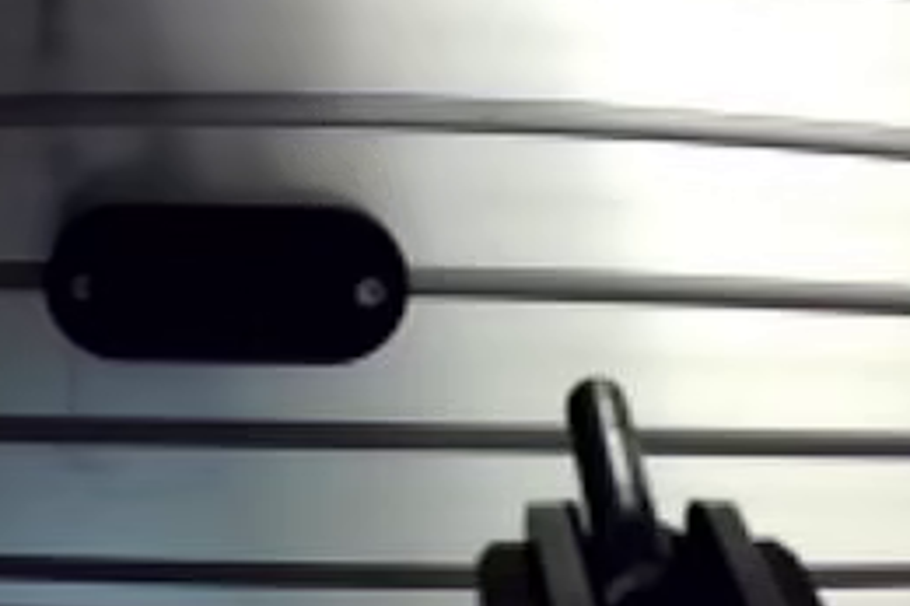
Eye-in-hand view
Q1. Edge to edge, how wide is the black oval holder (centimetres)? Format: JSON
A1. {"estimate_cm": 4.5}

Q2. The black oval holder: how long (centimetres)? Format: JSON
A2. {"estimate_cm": 10.5}

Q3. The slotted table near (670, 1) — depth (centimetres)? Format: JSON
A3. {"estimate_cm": 35.7}

